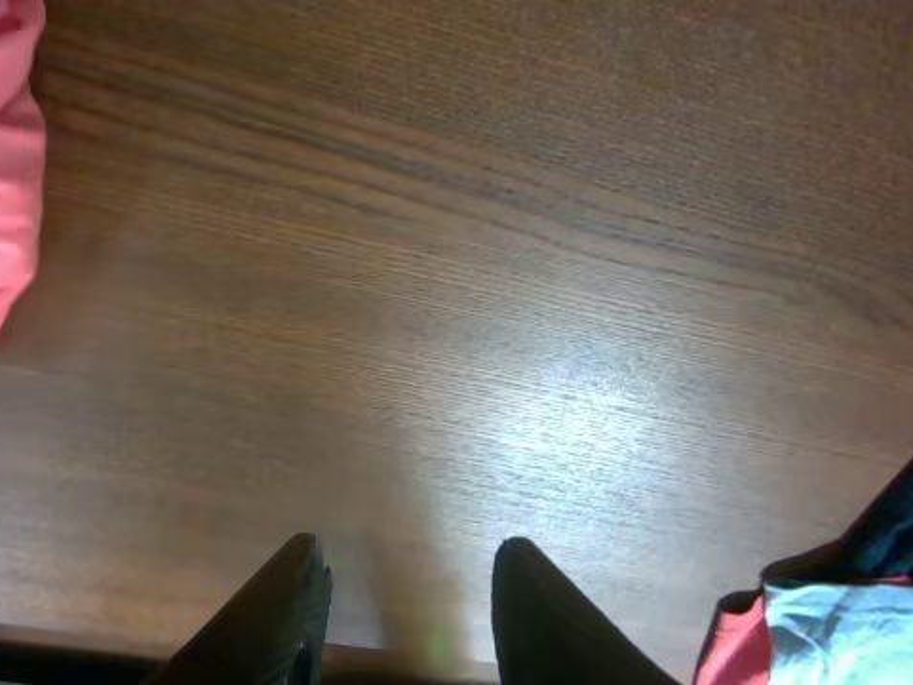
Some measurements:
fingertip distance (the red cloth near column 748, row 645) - 39.5 cm
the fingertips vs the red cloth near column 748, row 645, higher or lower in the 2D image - higher
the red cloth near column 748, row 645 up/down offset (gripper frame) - 26.5 cm down
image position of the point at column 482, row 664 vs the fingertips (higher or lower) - lower
